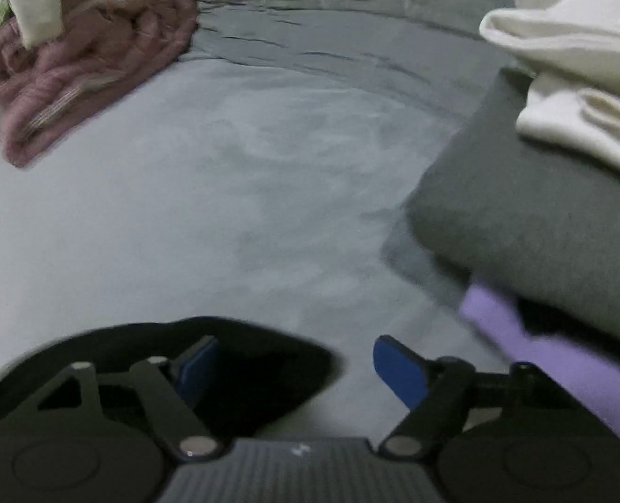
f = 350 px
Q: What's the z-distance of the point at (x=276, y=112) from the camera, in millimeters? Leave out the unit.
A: 352
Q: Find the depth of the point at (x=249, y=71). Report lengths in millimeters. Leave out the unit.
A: 457
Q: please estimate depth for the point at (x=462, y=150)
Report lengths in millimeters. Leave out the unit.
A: 144
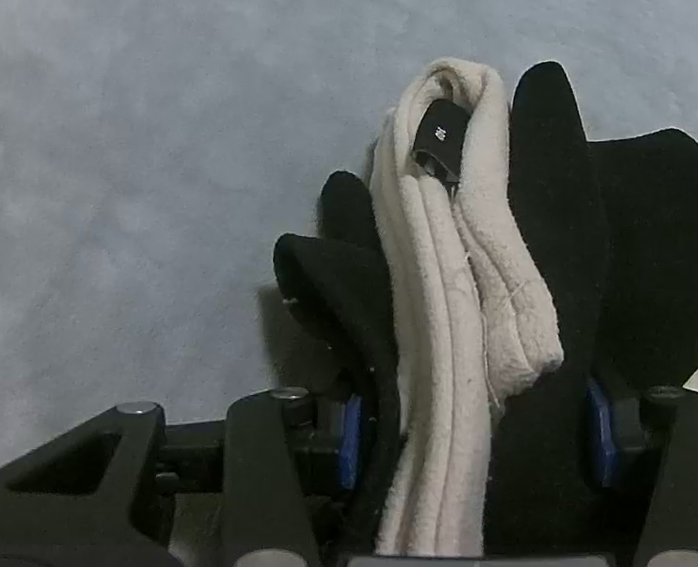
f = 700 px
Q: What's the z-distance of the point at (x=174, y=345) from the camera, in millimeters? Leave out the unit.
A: 149
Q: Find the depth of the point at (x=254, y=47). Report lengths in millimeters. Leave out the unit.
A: 198
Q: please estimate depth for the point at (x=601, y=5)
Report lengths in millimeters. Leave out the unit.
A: 298
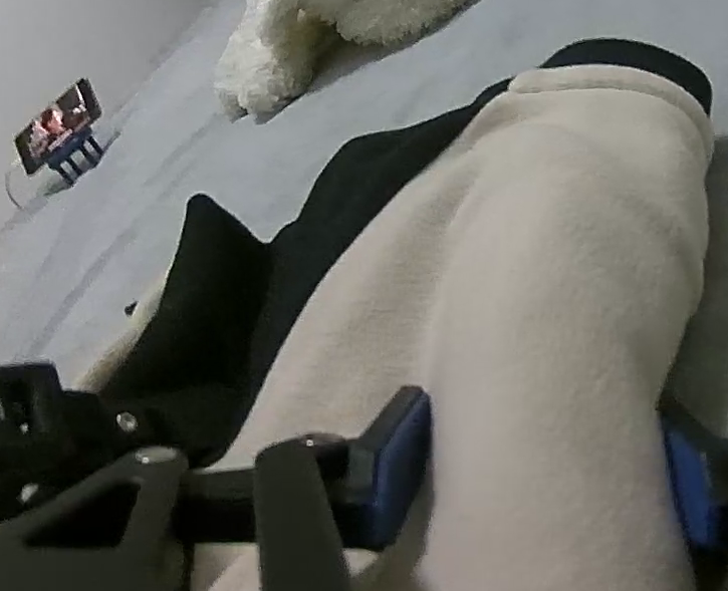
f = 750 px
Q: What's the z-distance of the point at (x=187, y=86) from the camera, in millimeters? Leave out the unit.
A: 865
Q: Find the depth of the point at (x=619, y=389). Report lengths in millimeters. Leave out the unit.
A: 102
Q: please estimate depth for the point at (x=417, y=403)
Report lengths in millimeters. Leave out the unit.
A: 115
